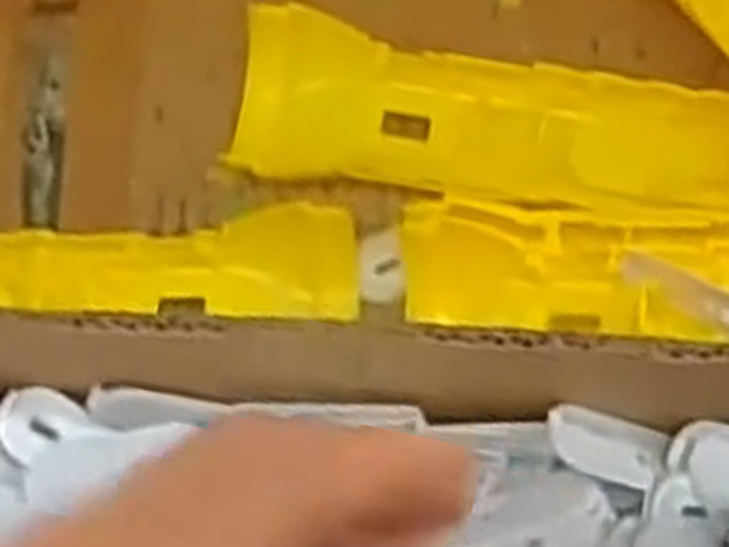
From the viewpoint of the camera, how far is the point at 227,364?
1.086ft

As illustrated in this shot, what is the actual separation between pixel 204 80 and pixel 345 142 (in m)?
0.05

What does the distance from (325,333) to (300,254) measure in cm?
9.3

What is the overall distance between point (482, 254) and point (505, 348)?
0.07 metres

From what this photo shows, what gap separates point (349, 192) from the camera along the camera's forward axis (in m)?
0.43

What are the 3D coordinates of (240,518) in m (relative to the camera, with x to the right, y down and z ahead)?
(-0.019, 0.037, 0.213)

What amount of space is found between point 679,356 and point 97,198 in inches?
7.95

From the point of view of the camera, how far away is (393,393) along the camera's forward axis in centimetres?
33.3

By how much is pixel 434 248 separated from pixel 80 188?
0.388ft

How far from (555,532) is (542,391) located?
3.8 centimetres

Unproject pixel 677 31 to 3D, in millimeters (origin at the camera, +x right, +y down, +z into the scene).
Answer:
(99, -76, 440)

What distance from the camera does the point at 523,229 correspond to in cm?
38.7

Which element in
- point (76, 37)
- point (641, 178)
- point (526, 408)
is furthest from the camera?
point (76, 37)

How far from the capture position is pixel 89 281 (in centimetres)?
41.8

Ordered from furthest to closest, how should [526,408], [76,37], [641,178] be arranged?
[76,37]
[641,178]
[526,408]

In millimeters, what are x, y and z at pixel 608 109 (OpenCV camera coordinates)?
(73, -49, 419)

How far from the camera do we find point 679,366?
0.32 metres

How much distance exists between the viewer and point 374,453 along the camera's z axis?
0.23 meters

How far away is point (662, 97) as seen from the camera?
0.42m

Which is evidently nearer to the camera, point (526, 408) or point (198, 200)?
point (526, 408)

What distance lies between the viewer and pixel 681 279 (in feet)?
1.19

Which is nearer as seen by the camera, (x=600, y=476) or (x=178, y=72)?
(x=600, y=476)

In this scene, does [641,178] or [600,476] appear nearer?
[600,476]
